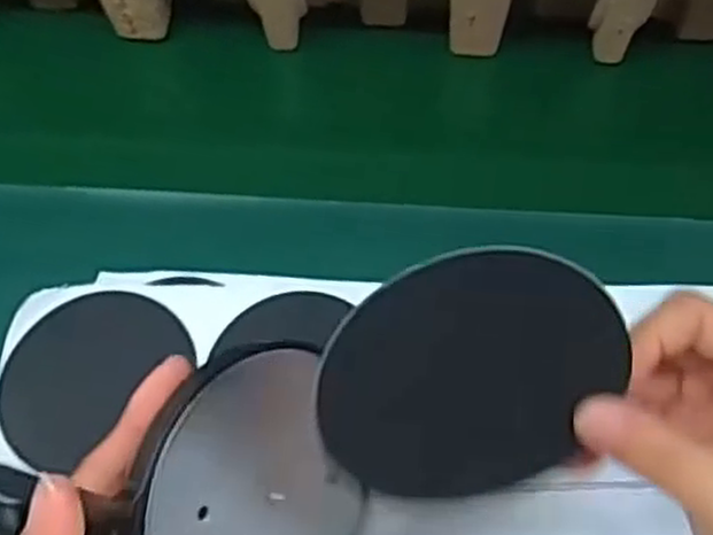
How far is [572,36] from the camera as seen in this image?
581 millimetres

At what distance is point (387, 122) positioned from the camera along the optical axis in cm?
61.2

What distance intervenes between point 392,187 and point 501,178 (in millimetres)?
81

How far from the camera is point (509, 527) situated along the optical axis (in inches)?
16.17

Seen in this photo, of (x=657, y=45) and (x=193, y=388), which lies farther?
(x=657, y=45)

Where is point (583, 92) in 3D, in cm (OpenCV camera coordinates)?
(16.2, -12.5, 58.1)

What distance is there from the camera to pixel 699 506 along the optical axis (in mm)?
260

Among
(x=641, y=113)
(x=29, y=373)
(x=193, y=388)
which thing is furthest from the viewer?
(x=641, y=113)

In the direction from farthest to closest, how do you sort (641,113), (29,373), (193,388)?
(641,113) → (29,373) → (193,388)

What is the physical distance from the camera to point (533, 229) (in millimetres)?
539

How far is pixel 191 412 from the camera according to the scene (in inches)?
10.83

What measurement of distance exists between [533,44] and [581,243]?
160mm

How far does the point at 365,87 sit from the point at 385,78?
0.051 feet

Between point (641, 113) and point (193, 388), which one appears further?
point (641, 113)

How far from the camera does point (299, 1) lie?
0.551 meters

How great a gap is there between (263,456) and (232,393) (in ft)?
0.086

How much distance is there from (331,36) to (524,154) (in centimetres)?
16.2

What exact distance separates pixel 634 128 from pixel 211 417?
16.18 inches

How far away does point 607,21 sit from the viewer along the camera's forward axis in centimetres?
53.6

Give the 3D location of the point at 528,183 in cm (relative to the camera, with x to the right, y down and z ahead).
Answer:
(12.5, -6.1, 60.1)

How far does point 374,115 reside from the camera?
611 mm

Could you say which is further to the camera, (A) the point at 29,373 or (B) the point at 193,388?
(A) the point at 29,373

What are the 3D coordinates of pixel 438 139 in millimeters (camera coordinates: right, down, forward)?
(60, -94, 610)
